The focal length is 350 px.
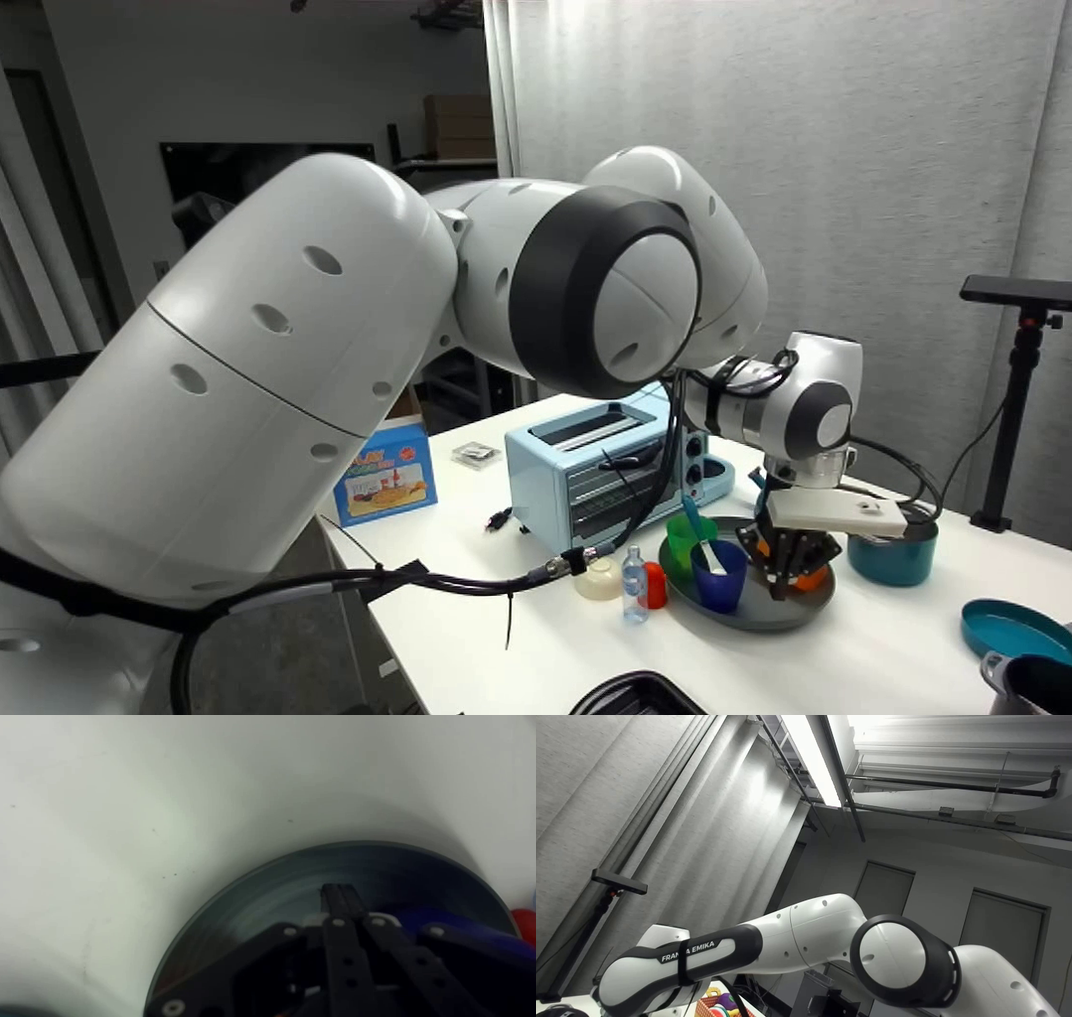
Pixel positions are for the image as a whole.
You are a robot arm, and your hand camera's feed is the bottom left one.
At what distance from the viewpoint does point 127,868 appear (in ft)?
0.706

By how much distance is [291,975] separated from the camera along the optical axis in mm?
122

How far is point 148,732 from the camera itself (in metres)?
0.195

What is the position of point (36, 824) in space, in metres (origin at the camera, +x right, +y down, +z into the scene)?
(-0.132, -0.024, 0.202)

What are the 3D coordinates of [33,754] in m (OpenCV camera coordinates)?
(-0.127, -0.060, 0.191)

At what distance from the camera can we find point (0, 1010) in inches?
9.21

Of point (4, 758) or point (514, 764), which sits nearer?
point (4, 758)

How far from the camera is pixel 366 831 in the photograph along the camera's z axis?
225mm

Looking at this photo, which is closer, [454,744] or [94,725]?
[94,725]

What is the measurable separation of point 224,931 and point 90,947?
8.8 centimetres

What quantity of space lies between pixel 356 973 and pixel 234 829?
0.140m

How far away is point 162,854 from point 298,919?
0.096 m

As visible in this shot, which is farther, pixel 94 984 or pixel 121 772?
pixel 94 984

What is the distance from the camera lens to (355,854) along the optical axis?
215 mm

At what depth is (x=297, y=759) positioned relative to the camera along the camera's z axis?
20.8 centimetres

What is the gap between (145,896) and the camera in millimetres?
222

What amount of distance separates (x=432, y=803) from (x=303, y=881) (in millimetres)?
98
